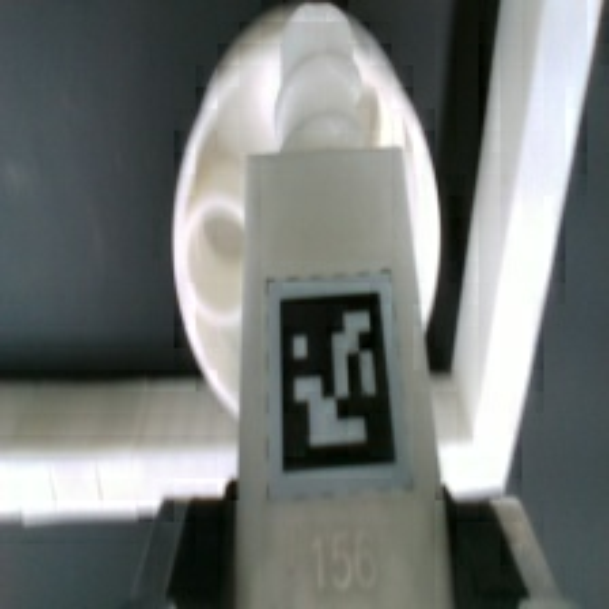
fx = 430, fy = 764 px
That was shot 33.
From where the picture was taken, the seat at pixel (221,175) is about 162 millimetres away.
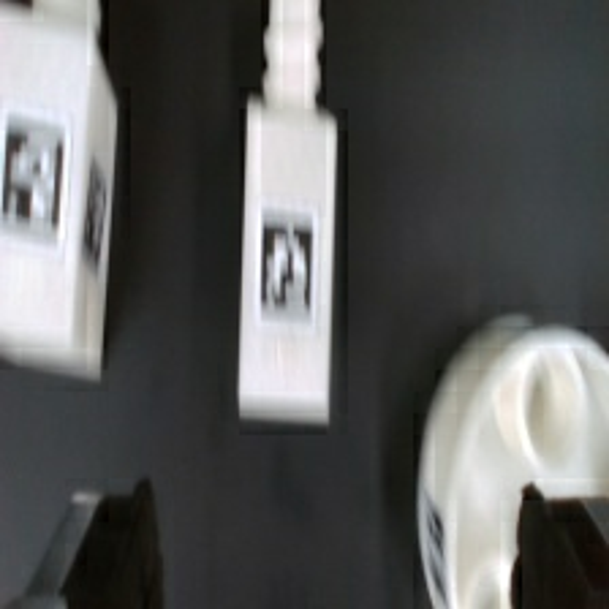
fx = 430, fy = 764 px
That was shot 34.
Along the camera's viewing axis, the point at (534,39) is 217 millimetres out.
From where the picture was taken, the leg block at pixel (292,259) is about 169 millimetres away.
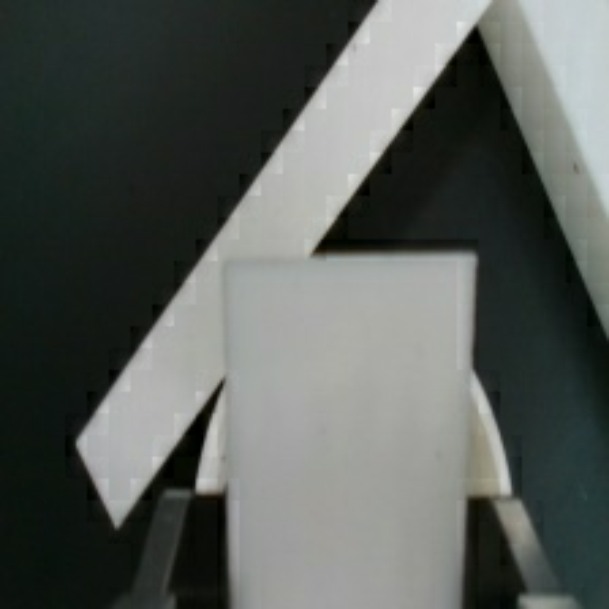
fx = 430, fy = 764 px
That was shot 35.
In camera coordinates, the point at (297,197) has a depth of 131 millimetres.
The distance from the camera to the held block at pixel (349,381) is 112 millimetres.
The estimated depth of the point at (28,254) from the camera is 167 millimetres.
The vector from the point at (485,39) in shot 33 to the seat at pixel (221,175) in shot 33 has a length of 110 millimetres.
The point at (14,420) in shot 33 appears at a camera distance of 192 millimetres.
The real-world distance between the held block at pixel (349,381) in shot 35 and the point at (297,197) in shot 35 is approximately 38 millimetres.
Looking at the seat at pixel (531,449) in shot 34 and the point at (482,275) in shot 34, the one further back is the point at (482,275) in shot 34.
